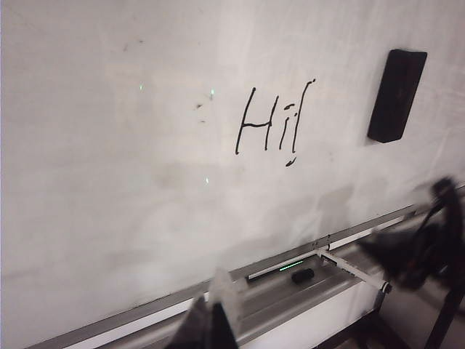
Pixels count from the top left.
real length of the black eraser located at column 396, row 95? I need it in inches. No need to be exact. 5 in
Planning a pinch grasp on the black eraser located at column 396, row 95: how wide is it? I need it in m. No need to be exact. 0.05 m
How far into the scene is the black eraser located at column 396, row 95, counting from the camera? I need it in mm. 457 mm
